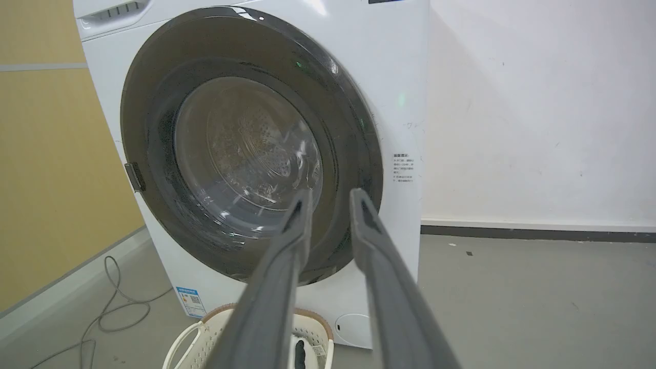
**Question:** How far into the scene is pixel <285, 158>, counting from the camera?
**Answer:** 48.3 cm.

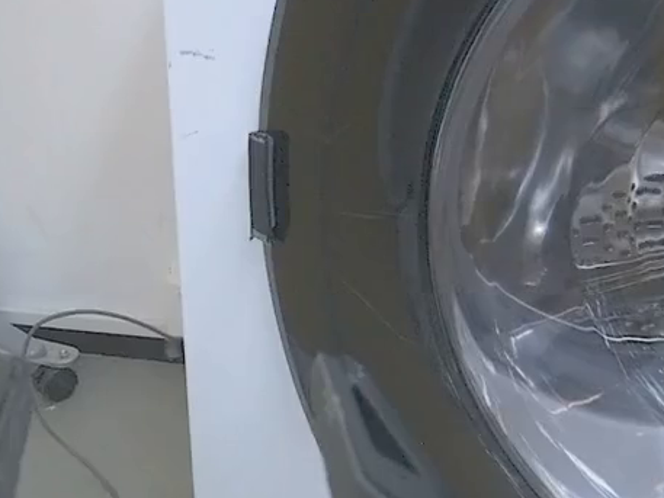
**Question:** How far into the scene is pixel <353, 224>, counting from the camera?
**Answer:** 40.3 cm.

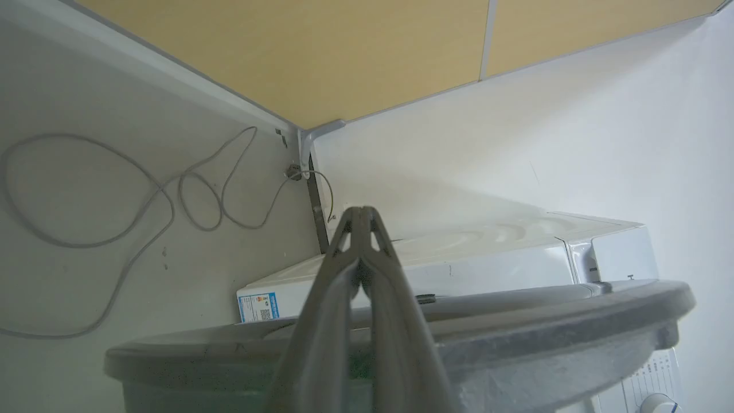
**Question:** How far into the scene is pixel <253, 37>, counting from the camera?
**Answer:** 58.4 cm.

